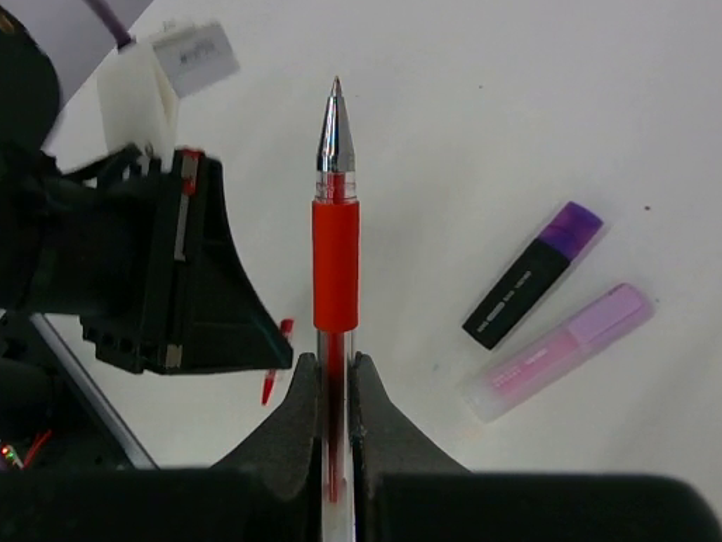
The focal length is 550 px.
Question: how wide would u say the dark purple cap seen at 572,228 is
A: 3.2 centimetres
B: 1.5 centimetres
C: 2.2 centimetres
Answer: A

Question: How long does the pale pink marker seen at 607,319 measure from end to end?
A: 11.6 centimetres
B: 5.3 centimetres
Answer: A

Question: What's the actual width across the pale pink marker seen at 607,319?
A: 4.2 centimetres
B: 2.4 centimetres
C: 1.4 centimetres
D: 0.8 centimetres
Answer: B

